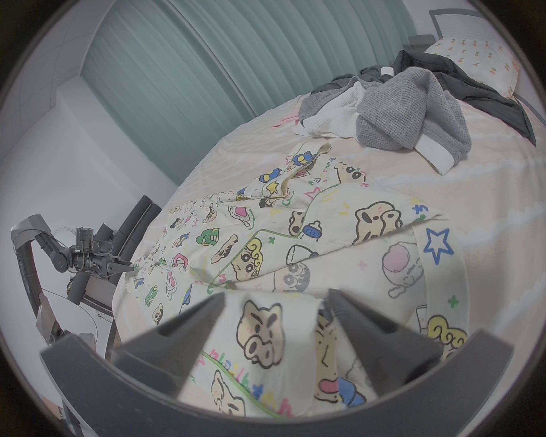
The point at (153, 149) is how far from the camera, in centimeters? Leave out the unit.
155.0
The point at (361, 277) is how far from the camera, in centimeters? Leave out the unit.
9.8
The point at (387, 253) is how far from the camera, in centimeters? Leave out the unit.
9.5
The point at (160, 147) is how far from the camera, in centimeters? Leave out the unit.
154.4
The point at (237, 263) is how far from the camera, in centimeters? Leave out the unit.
15.6
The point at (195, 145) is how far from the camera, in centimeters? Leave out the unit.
153.3
